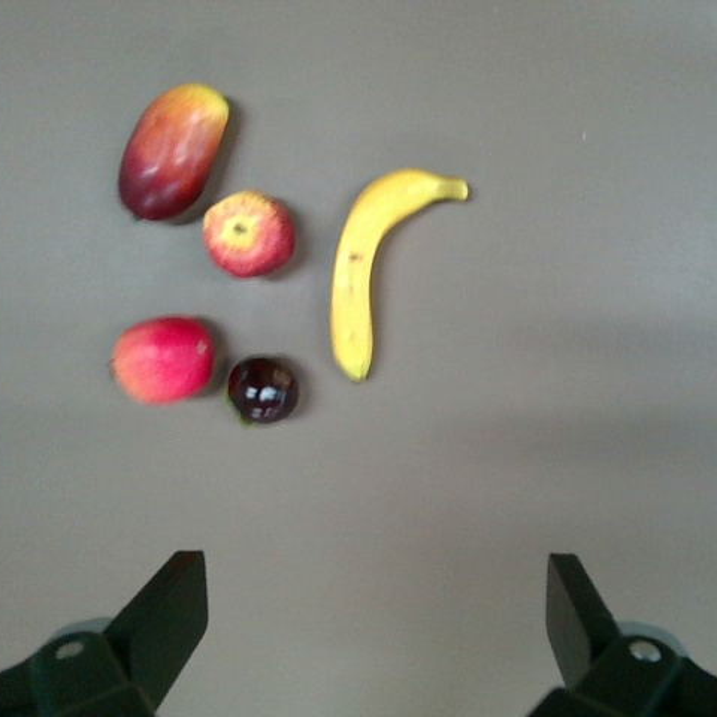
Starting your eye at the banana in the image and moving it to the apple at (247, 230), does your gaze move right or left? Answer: Left.
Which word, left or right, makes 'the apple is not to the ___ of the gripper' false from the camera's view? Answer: Left.
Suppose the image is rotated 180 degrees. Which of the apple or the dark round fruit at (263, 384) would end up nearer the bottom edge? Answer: The apple.
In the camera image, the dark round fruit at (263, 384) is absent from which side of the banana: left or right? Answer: Right.
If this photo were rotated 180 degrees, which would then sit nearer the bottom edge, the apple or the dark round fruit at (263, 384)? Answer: The apple.
